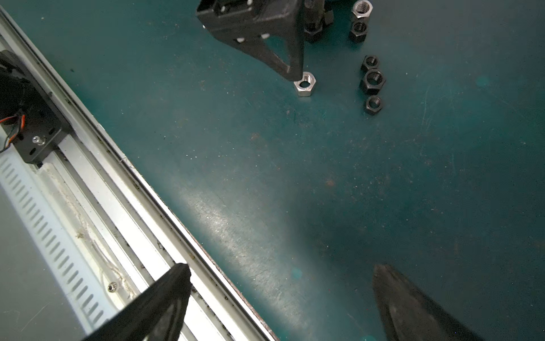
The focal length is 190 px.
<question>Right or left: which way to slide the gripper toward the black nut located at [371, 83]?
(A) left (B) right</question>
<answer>B</answer>
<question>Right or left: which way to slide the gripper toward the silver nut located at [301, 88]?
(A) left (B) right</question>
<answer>B</answer>
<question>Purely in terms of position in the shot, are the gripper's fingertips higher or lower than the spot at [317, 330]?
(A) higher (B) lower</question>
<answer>A</answer>
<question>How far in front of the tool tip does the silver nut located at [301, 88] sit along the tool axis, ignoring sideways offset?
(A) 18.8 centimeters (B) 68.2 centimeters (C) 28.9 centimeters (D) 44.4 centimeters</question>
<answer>A</answer>
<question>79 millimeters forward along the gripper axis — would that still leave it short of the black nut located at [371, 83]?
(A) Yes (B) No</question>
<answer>A</answer>
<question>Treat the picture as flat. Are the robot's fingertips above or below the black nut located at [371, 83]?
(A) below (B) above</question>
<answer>A</answer>
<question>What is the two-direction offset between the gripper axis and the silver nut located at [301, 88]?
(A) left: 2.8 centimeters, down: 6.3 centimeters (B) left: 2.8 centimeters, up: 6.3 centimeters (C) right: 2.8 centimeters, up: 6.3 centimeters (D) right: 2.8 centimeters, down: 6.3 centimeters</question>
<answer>C</answer>
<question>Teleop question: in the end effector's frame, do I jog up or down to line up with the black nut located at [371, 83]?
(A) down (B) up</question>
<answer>B</answer>
